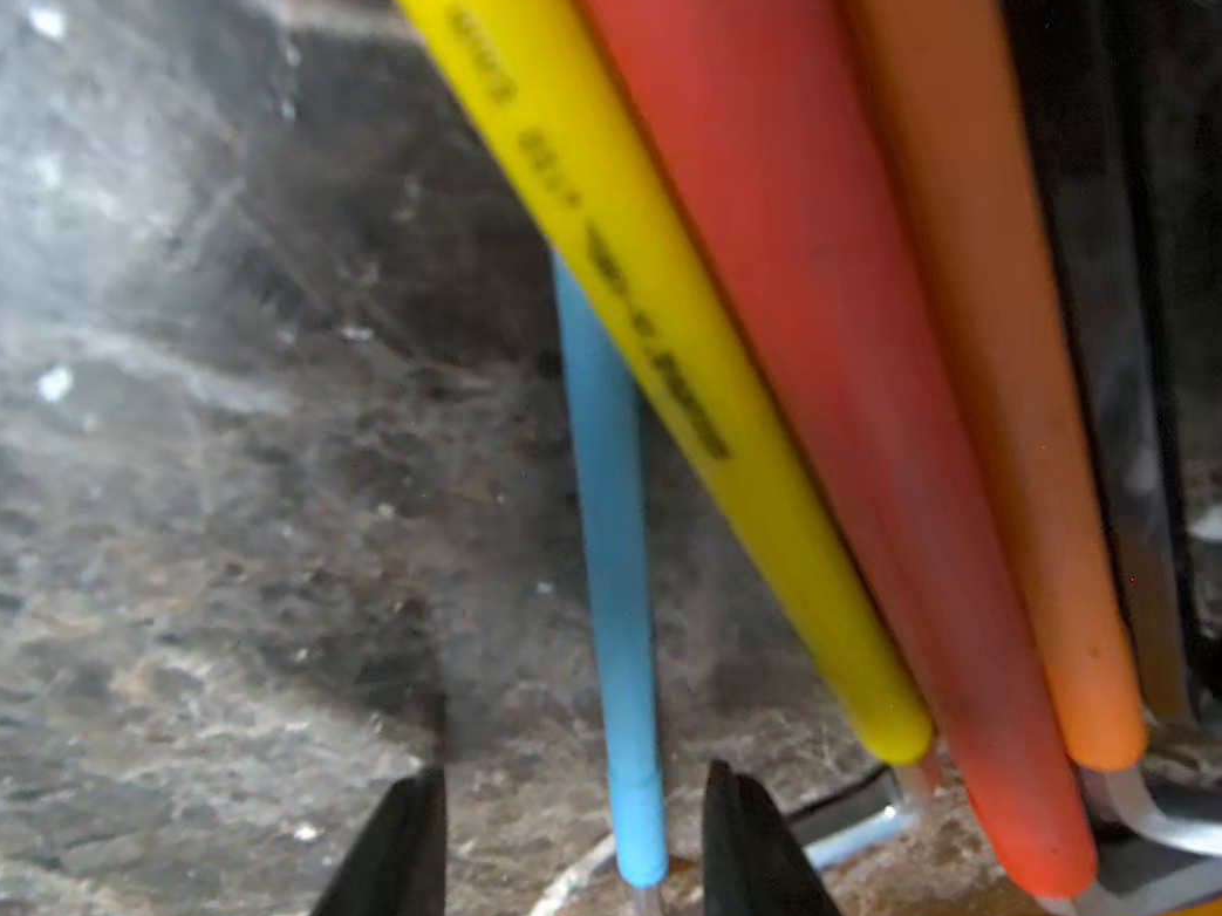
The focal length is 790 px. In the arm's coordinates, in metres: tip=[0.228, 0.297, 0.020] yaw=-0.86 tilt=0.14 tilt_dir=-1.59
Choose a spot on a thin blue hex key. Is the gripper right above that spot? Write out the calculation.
Thin blue hex key: pixel (619, 609)
Spot straight below the gripper: (563, 741)
Offset right in the image: about 0.006 m
Offset up in the image: about 0.025 m
Image right, in the arm's axes = (cos(yaw), sin(yaw)) = (cos(-0.86), sin(-0.86)) = (0.652, -0.758)
Image up, in the arm's axes = (-sin(yaw), cos(yaw)) = (0.758, 0.652)
Move = offset right * image right + offset up * image up = 0.006 * (0.652, -0.758) + 0.025 * (0.758, 0.652) = (0.023, 0.012) m
New position = tip + move = (0.228, 0.297) + (0.023, 0.012) = (0.251, 0.309) m
Distance to move = sqrt(0.023^2 + 0.012^2) = 0.026 m
Lined up (within 0.02 m)? 0.026 >= 0.02, so no
